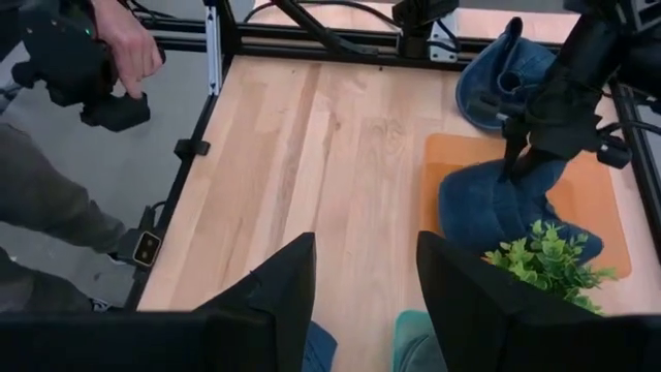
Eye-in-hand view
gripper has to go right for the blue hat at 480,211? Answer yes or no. yes
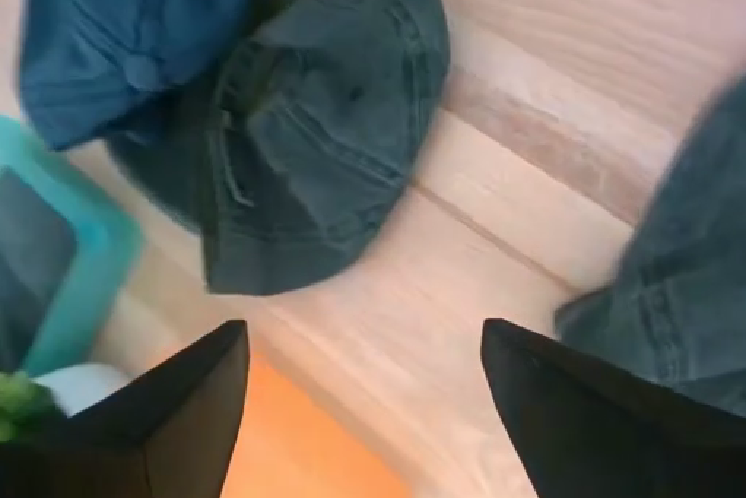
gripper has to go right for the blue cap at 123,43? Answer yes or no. no
